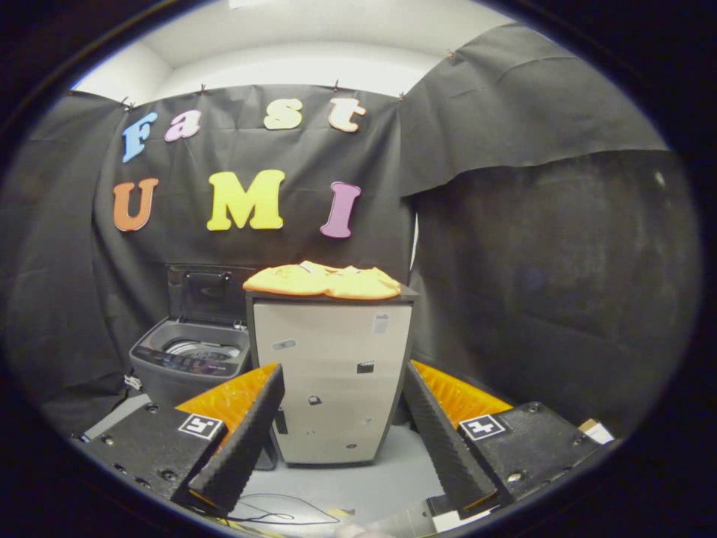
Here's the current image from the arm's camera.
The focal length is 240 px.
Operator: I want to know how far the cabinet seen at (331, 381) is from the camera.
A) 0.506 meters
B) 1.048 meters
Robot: A
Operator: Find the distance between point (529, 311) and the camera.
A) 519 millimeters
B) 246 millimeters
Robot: A
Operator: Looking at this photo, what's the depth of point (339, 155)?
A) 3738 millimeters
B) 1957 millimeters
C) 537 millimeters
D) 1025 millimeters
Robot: D
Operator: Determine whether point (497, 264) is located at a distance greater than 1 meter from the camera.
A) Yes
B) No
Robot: B
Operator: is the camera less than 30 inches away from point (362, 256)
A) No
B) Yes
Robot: A
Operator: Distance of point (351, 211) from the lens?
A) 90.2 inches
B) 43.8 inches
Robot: B
